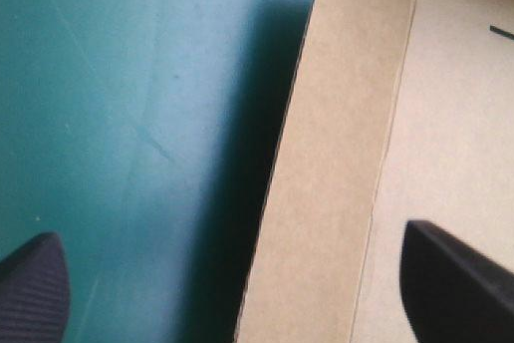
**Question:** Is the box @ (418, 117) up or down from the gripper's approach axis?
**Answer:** down

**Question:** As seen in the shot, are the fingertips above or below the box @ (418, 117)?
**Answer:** below

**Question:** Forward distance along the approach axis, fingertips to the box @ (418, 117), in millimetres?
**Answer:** 180 millimetres

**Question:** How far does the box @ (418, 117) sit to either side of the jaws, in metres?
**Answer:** right: 0.115 metres

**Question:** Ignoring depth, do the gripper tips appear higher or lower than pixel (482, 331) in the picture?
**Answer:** higher

